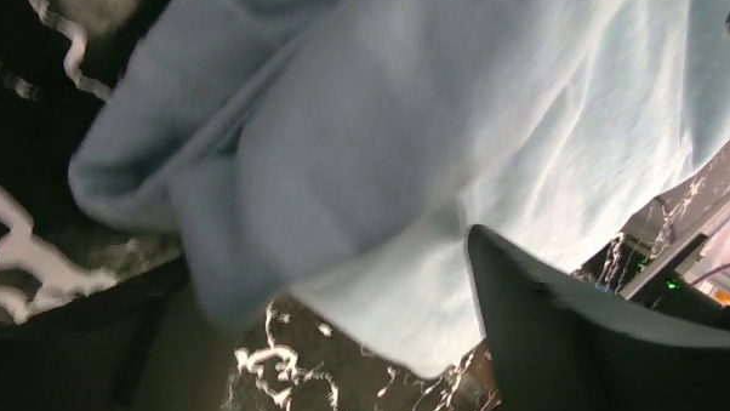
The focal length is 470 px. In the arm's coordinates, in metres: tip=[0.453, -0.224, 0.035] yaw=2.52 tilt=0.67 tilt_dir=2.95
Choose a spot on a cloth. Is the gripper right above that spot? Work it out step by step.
Cloth: pixel (498, 51)
Spot straight below the gripper: (358, 231)
Offset right in the image ≈ 0.009 m
Offset up in the image ≈ 0.069 m
Image right, in the arm's axes = (cos(yaw), sin(yaw)) = (cos(2.52), sin(2.52)) = (-0.813, 0.582)
Image up, in the arm's axes = (-sin(yaw), cos(yaw)) = (-0.582, -0.813)
Move = offset right × image right + offset up × image up = 0.009 × (-0.813, 0.582) + 0.069 × (-0.582, -0.813) = (-0.047, -0.051) m
Goal = tip + move = (0.453, -0.224) + (-0.047, -0.051) = (0.406, -0.275) m
Distance to move = √((-0.047)² + (-0.051)²) = 0.069 m
Lined up (within 0.02 m)? 0.069 ≥ 0.02, so no
